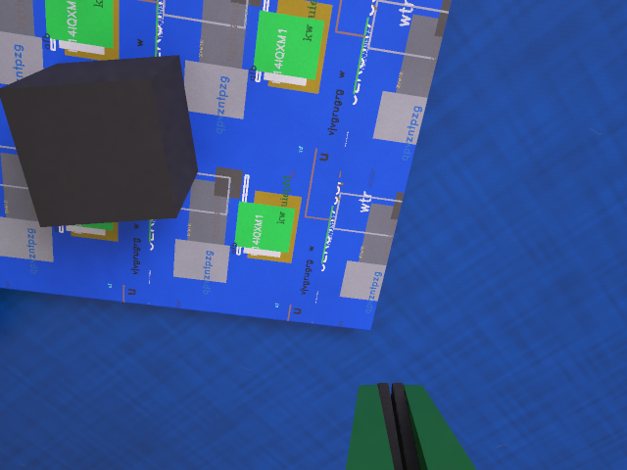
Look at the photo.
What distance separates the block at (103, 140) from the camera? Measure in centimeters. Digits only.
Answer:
15.0
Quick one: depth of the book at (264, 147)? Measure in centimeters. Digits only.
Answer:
19.3
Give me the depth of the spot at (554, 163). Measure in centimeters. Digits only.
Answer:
21.0
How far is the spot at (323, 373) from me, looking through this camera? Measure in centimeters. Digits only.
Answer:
25.2
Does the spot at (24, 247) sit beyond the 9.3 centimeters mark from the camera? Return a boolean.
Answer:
True
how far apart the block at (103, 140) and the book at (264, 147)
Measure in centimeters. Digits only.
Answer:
5.8
